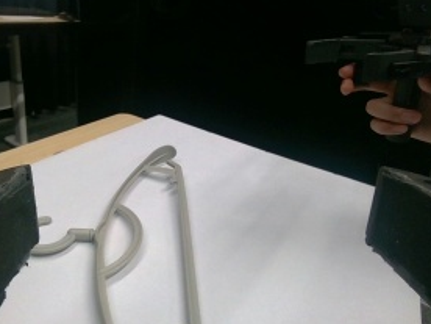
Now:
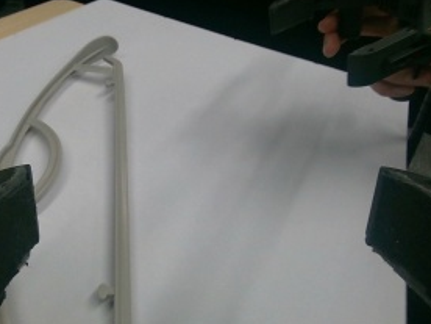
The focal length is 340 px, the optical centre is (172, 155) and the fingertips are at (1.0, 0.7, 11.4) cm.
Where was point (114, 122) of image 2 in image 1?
[177, 211]
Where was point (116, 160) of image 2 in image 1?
[183, 239]
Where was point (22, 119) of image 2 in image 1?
[110, 203]
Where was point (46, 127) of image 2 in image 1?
[128, 210]
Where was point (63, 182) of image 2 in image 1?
[144, 252]
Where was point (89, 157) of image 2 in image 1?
[161, 235]
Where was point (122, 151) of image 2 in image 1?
[186, 233]
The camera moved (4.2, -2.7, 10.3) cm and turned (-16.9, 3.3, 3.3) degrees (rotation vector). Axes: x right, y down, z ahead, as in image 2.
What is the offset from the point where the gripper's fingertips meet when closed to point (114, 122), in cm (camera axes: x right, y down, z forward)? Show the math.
Match in image 1: (177, 211)
Lens distortion: small
With the camera's turn undone = (177, 211) rotated by (16.9, -3.3, -3.3) degrees = (158, 110)
Disparity in x = 158 - 114 = 44 px
Pixels from centre = 158 - 172 = -14 px
Depth = (focal length · move right - pixels from centre · move ahead) / disparity = (340 · 4.2 - (-14) · 10.3) / 44 = (1428 - (-144.2)) / 44 = 1572.2 / 44 = 35.7 cm
Right of the camera = (x - centre x) · depth / focal length = (114 - 172) · 35.7 / 340 = -6.1 cm
Down from the camera = (y - centre y) · depth / focal length = (122 - 155) · 35.7 / 340 = -3.5 cm
From the fingertips = (right, down, depth) - fingertips = (-6.1, -3.5, 35.7) - (1.0, 0.7, 11.4) = (-7.1, -4.2, 24.3) cm
Would the fingertips close on that exact spot? no
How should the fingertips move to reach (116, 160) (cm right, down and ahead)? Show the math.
Match in image 1: (183, 239)
Lens distortion: small
With the camera's turn undone = (183, 239) rotated by (16.9, -3.3, -3.3) degrees = (165, 137)
Disparity in x = 165 - 116 = 49 px
Pixels from centre = 165 - 172 = -7 px
Depth = (focal length · move right - pixels from centre · move ahead) / disparity = (340 · 4.2 - (-7) · 10.3) / 49 = (1428 - (-72.1)) / 49 = 1500.1 / 49 = 30.6 cm
Right of the camera = (x - centre x) · depth / focal length = (116 - 172) · 30.6 / 340 = -5.0 cm
Down from the camera = (y - centre y) · depth / focal length = (160 - 155) · 30.6 / 340 = 0.5 cm
From the fingertips = (right, down, depth) - fingertips = (-5.0, 0.5, 30.6) - (1.0, 0.7, 11.4) = (-6.0, -0.2, 19.2) cm
Would the fingertips close on that exact spot? no
